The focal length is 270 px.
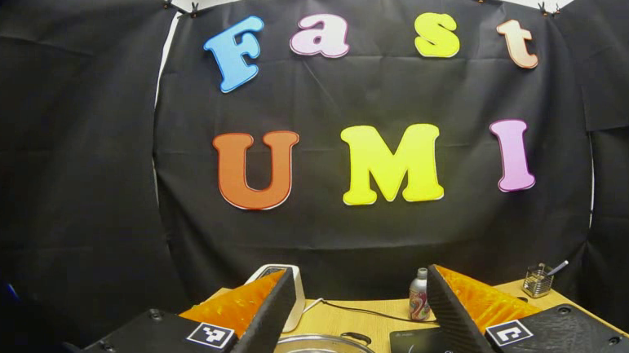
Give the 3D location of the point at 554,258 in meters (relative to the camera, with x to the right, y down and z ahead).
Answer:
(0.822, 0.367, 0.590)

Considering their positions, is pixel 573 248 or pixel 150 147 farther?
pixel 150 147

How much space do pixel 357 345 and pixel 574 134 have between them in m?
1.005

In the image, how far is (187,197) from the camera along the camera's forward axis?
85.4 cm

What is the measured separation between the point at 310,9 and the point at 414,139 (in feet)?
2.191

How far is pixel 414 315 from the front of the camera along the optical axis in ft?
1.773

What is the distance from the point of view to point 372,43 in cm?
74.8

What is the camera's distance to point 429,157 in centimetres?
72.6

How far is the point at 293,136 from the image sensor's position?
2.590 feet

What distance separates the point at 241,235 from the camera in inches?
32.36

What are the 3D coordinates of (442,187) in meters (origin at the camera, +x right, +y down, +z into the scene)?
(0.385, 0.044, 0.721)

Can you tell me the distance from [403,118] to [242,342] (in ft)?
2.535

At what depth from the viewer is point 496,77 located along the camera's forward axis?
663mm

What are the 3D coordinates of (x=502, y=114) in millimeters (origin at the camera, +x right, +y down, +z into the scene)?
(609, -228, 672)

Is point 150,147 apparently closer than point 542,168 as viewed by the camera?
No

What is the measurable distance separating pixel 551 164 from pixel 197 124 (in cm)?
125.0

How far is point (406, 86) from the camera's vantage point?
73.4cm

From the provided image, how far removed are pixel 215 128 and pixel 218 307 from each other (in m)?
0.822

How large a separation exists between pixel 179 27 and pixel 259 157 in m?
0.812

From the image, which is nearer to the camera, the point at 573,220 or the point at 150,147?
the point at 573,220

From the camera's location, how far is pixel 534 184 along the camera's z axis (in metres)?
0.642
